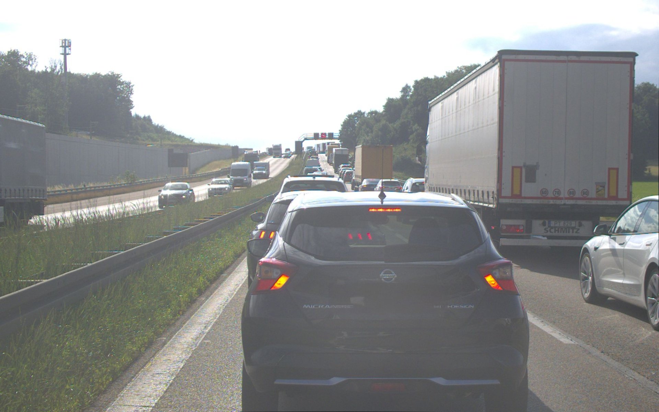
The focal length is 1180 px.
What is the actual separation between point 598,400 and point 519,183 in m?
14.1

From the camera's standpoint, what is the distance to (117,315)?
10.4 m

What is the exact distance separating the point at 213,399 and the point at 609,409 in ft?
9.12

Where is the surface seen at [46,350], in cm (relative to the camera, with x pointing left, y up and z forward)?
(182, -95, 760)

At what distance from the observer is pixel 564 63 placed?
72.2 ft

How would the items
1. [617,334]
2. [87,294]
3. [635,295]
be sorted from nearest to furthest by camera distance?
[87,294], [617,334], [635,295]

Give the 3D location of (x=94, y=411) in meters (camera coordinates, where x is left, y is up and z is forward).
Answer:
(1.56, -1.40, 7.91)

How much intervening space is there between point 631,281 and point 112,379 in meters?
7.03

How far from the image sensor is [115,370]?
366 inches

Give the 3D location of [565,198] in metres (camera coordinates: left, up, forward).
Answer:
(-4.45, 0.06, 22.03)

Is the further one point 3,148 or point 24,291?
point 3,148

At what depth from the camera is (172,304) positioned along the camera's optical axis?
13.7 m

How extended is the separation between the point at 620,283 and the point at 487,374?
7.91m

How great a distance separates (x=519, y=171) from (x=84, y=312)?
1303cm

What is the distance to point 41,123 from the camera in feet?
147

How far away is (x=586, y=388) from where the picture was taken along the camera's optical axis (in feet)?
29.2

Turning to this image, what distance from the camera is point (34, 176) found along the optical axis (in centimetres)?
4390

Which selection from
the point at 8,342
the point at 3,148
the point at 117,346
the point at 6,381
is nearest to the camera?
the point at 6,381

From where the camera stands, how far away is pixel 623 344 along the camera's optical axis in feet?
37.1

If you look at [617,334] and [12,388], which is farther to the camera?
[617,334]

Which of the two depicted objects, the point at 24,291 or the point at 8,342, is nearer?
the point at 8,342

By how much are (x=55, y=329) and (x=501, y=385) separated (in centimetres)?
325

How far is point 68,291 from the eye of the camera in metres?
9.68
